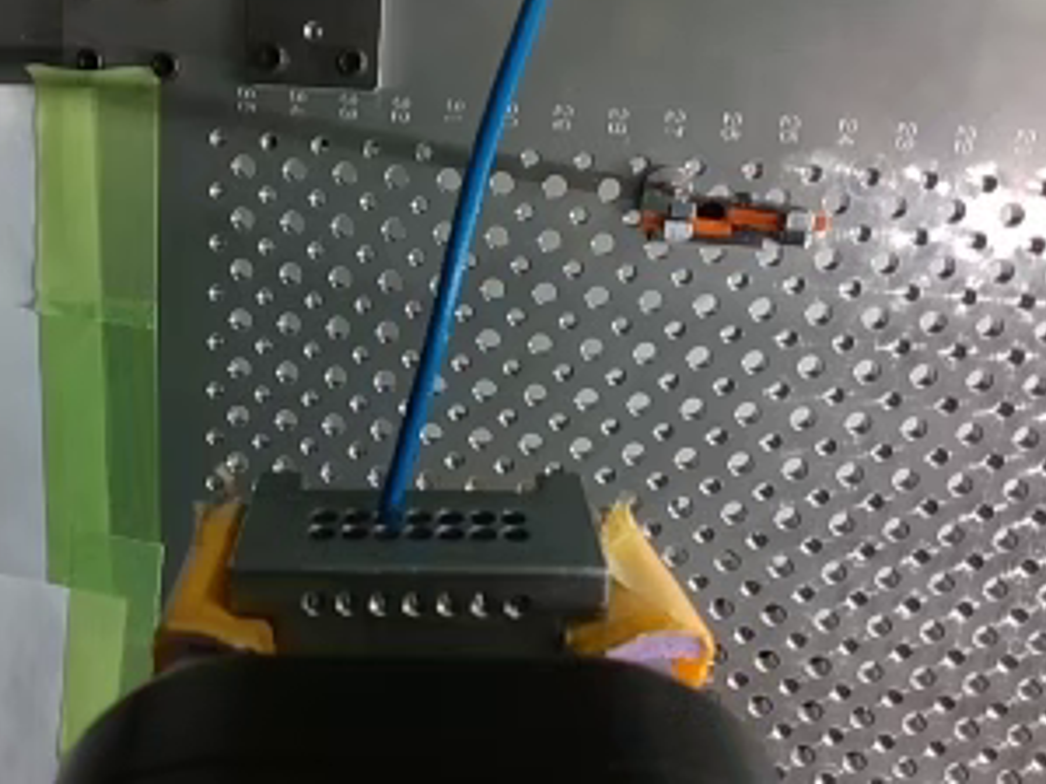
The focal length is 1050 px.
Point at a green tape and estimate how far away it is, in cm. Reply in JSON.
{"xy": [96, 106], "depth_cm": 41.1}
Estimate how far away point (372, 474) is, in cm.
43.0
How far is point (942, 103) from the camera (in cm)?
37.0
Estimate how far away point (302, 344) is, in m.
0.42
